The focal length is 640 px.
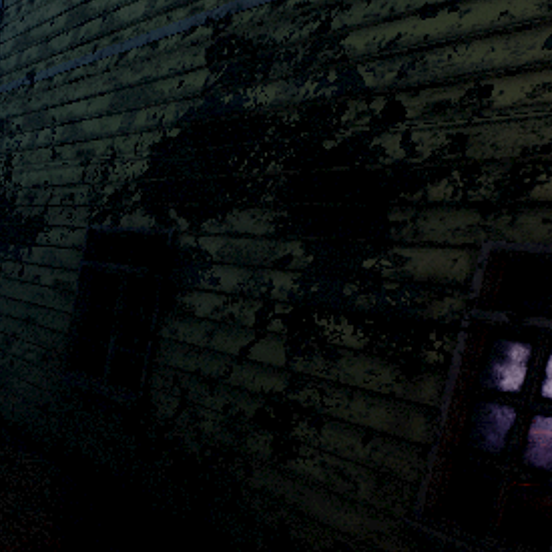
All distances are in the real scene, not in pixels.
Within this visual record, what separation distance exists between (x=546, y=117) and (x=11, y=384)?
5878 mm

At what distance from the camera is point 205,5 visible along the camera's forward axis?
5602 millimetres

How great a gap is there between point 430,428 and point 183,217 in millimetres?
2719

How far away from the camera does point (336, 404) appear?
154 inches

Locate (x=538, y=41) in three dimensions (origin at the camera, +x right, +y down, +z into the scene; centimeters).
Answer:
(123, -107, 362)

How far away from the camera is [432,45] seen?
4027 mm

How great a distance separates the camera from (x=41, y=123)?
741cm

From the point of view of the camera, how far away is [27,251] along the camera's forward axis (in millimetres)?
7193

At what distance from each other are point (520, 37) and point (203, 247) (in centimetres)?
241

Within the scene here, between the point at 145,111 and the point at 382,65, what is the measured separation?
8.14 ft

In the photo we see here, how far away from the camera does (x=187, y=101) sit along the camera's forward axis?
556 centimetres

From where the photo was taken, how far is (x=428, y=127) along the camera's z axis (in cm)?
391

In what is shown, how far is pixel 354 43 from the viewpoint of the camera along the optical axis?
14.6 feet

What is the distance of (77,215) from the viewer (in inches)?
256

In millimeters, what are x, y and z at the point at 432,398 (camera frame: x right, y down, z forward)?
(816, 680, 3511)

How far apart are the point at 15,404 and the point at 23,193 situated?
247cm

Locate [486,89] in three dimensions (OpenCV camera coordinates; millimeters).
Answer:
(1043, -900, 3754)
